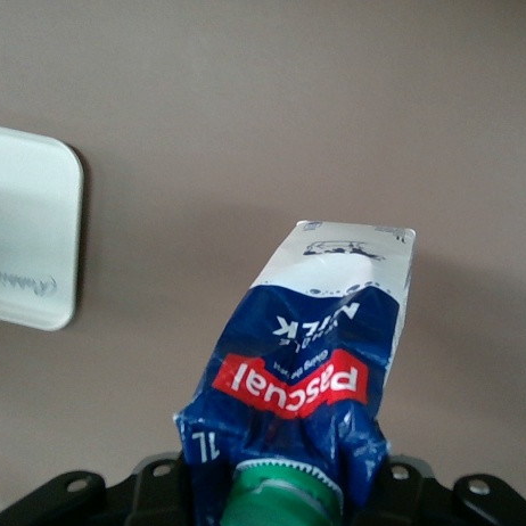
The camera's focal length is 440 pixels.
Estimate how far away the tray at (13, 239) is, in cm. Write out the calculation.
Physical size ≈ 22.3 cm
Edge pixels: (19, 131), (19, 325)
Apparent size = 325 − 131 = 194 px
Distance = focal length × physical size / apparent size = 440 × 22.3 / 194 = 50.6 cm
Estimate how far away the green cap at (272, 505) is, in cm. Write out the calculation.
Physical size ≈ 2.8 cm
Edge pixels: (225, 505), (339, 505)
Apparent size = 339 − 225 = 114 px
Distance = focal length × physical size / apparent size = 440 × 2.8 / 114 = 10.8 cm
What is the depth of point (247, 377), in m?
0.121
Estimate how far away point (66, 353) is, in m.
0.535
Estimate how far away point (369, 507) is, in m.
0.098
